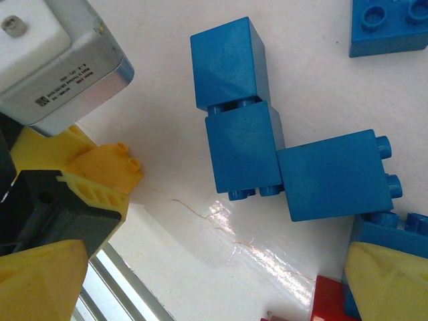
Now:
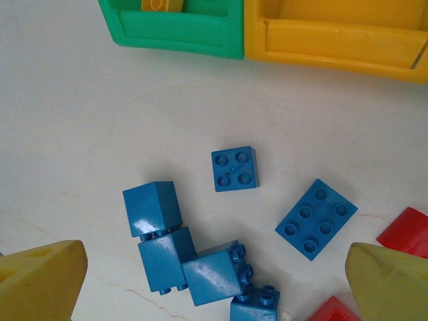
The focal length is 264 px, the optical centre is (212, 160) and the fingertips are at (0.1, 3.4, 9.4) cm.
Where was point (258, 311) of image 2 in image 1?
[420, 238]
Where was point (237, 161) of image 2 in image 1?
out of view
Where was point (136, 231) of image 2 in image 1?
[205, 99]
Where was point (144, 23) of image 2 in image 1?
out of view
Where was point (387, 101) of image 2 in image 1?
out of view
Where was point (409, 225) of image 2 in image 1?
out of view
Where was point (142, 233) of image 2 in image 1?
[216, 102]
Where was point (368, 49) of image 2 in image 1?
out of view
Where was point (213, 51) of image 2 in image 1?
out of view
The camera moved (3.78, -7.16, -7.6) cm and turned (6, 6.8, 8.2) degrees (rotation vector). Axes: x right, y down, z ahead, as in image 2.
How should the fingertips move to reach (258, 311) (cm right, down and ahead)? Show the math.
Same point in image 1: (420, 238)
Lens distortion: small
With the camera's turn undone = (420, 238) rotated by (-6, -6.8, -8.2) degrees = (389, 234)
Disparity in x = 389 - 258 = 131 px
Pixels from centre = 389 - 212 = 177 px
Depth = (focal length * move right - pixels from centre * move ahead) / disparity = (264 * 3.78 - 177 * (-7.6)) / 131 = (997.92 - (-1345.2)) / 131 = 2343.12 / 131 = 17.9 cm
Right of the camera ≈ 3.1 cm
Down from the camera ≈ 10.4 cm
From the fingertips = (right, down, depth) - fingertips = (3.1, 10.4, 17.9) - (0.1, 3.4, 9.4) = (3.0, 7.0, 8.5) cm
If I closed now, would that point be between the fingertips? no
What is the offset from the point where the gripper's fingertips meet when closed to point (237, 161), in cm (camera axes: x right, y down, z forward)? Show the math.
Same point in image 1: out of view, so can't triangulate
Depth ≈ 19.5 cm
Right of the camera = (x - centre x) * depth / focal length = (237 - 212) * 19.5 / 264 = 1.8 cm
Down from the camera = (y - centre y) * depth / focal length = (161 - 160) * 19.5 / 264 = 0.1 cm
From the fingertips = (right, down, depth) - fingertips = (1.8, 0.1, 19.5) - (0.1, 3.4, 9.4) = (1.7, -3.3, 10.1) cm
If I closed now, would that point be between the fingertips? no
